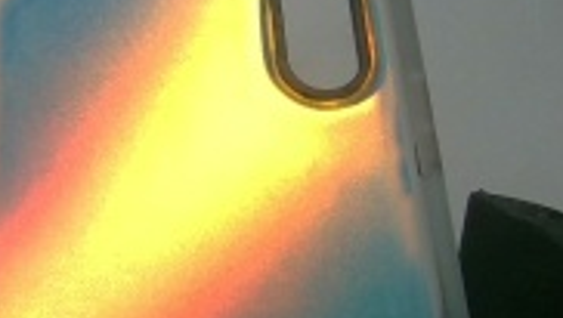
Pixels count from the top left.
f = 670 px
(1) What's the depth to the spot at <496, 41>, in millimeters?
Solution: 191 millimeters
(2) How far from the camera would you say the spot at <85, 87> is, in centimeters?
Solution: 9.2 centimeters
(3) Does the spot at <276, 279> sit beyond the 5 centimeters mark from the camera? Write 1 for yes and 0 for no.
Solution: 1
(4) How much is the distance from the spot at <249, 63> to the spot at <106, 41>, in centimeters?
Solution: 2.1 centimeters
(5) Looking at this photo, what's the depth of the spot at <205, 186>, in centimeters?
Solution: 9.0 centimeters
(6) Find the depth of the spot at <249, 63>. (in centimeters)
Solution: 9.8 centimeters
